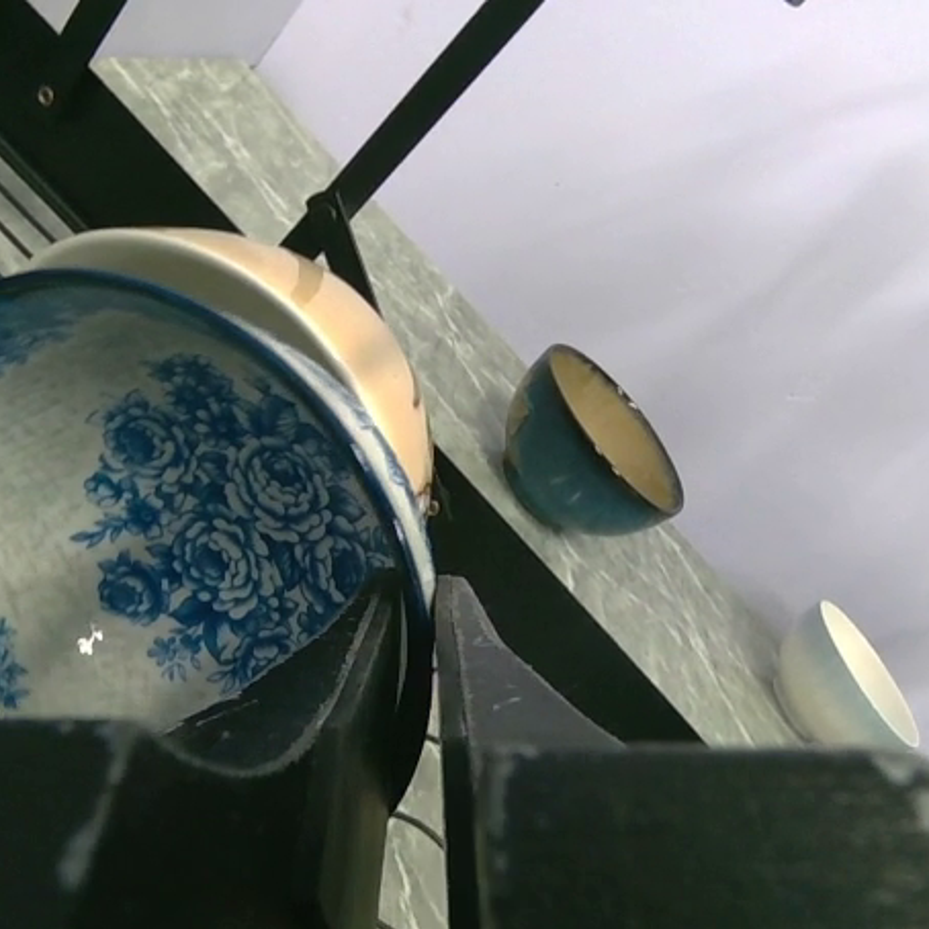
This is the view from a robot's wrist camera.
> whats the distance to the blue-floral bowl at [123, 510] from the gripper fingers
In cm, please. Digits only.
7.0
